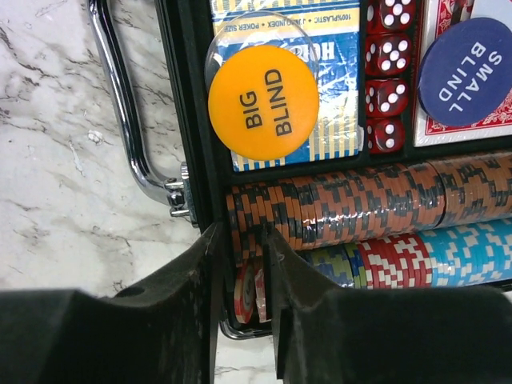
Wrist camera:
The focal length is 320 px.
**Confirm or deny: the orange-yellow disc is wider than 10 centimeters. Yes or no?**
no

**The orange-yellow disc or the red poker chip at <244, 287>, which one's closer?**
the orange-yellow disc

